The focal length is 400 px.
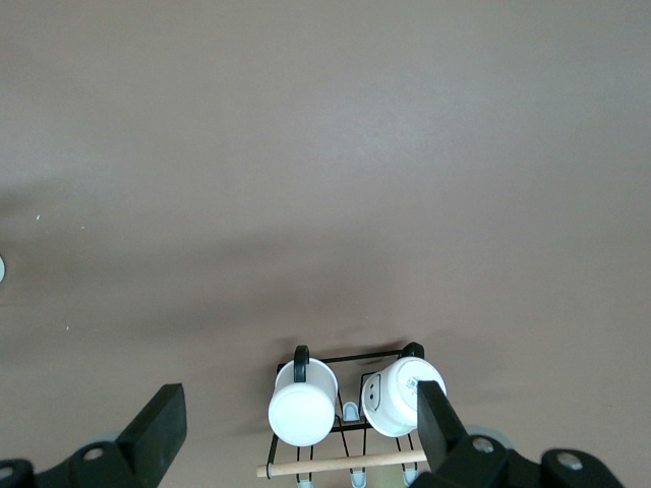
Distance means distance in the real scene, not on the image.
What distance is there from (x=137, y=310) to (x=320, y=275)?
0.997ft

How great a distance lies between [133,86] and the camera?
575 mm

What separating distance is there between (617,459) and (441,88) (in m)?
0.693

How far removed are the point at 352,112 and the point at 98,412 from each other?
2.133 ft

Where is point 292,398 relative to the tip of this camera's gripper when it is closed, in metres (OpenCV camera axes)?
(-0.034, 0.134, 0.335)

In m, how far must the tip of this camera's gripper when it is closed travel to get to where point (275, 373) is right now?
0.517

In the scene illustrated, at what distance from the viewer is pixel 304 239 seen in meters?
0.614

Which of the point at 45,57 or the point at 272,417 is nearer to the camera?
the point at 272,417

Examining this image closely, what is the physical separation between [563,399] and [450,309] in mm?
255

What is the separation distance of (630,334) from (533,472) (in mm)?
699

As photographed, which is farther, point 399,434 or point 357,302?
point 357,302

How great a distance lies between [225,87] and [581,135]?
0.532 metres

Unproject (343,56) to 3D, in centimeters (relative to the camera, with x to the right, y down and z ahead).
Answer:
(2.2, -27.3, 56.4)

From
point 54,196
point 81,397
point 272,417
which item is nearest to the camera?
point 272,417

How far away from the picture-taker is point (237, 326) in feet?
2.097

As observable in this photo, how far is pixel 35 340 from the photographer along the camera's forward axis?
0.645 metres

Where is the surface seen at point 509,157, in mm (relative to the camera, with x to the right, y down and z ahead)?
(272, -133, 588)

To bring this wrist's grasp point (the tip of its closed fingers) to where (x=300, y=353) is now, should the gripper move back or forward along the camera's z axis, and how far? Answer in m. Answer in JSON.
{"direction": "forward", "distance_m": 0.379}

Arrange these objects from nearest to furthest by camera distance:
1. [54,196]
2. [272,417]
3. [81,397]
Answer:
[272,417]
[54,196]
[81,397]

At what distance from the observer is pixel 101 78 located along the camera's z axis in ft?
1.882

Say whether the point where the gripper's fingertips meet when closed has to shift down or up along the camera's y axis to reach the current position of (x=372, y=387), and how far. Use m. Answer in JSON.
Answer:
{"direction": "down", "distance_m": 0.142}

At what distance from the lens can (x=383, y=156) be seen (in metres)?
0.590

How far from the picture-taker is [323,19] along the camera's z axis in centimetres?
55.6

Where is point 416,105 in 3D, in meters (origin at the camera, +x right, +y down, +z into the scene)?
(0.130, -0.206, 0.576)

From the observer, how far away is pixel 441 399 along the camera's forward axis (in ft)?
0.431

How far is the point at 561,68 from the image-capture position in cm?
56.3
